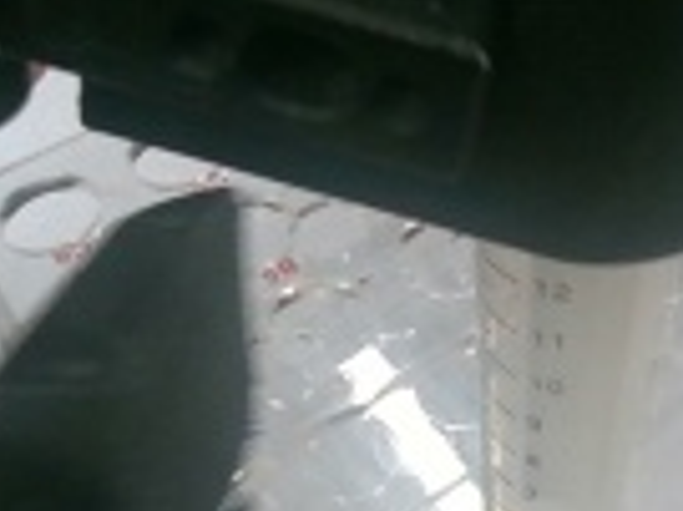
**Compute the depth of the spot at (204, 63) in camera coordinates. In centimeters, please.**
5.0cm

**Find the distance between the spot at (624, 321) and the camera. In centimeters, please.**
7.5cm

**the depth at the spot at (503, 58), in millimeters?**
49mm

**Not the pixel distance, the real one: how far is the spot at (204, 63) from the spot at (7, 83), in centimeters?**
1.2cm

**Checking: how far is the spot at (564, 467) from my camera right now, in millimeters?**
96mm

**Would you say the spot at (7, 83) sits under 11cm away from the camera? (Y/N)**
Y

